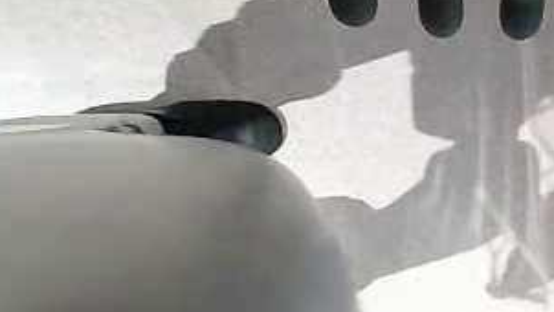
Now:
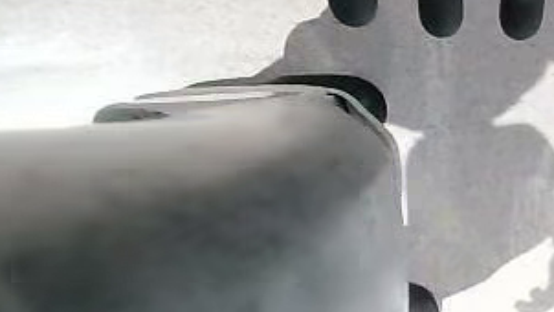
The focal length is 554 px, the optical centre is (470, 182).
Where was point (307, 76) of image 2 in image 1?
[199, 101]
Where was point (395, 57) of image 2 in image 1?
[293, 85]
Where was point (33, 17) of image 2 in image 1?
out of view
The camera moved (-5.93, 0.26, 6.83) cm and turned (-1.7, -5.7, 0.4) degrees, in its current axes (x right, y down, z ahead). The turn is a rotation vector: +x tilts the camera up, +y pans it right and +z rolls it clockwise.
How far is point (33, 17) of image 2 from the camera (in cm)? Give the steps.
Same point in image 1: out of view, so can't triangulate
Estimated depth ≈ 49.2 cm
